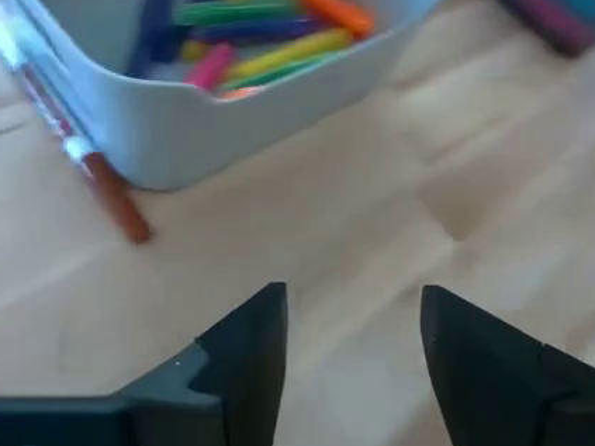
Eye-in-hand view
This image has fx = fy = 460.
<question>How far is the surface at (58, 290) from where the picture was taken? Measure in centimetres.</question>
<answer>around 18.8 cm</answer>
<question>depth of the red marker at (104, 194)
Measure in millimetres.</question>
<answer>around 208 mm</answer>
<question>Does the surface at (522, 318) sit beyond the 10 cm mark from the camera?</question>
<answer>yes</answer>
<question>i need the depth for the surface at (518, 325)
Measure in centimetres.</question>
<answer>around 23.1 cm</answer>
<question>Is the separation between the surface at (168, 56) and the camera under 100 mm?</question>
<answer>no</answer>
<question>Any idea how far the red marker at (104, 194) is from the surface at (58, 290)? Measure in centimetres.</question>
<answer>around 4.6 cm</answer>
